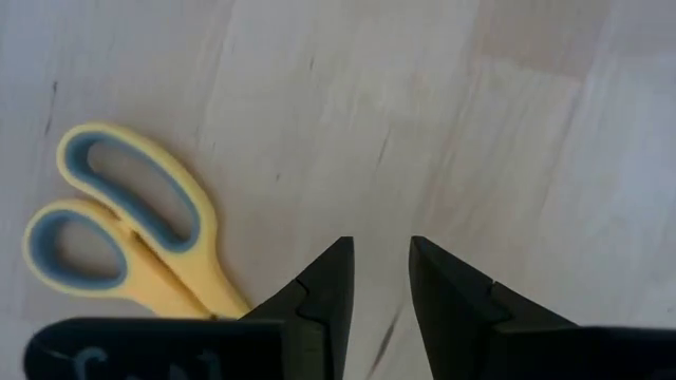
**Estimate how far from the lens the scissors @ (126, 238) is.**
about 135mm

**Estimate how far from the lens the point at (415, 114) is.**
about 136mm

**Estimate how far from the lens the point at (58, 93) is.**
about 143mm

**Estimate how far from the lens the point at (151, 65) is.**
about 140mm

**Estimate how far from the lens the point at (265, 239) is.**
about 142mm

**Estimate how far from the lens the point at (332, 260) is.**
about 86mm

